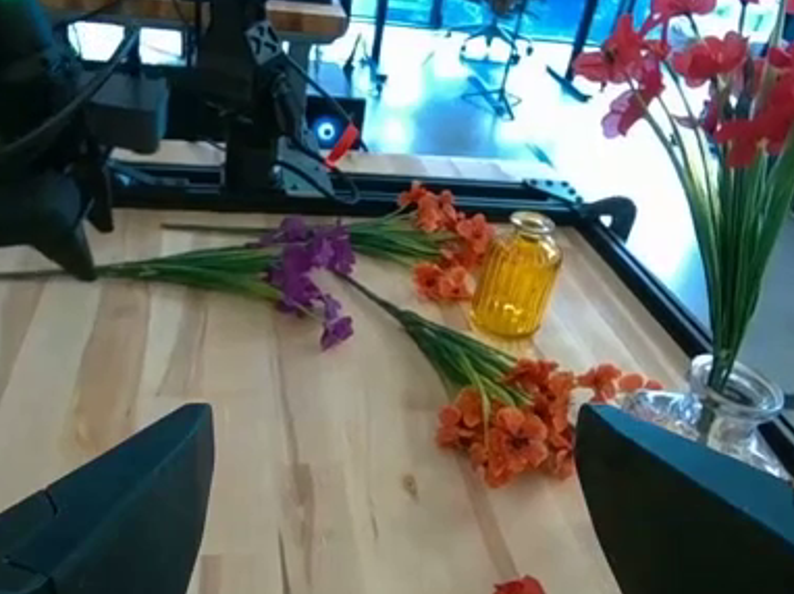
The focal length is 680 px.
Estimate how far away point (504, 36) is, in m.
4.527
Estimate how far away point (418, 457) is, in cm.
44.5
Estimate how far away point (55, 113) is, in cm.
40.8
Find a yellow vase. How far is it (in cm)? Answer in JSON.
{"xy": [520, 271], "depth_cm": 54.2}
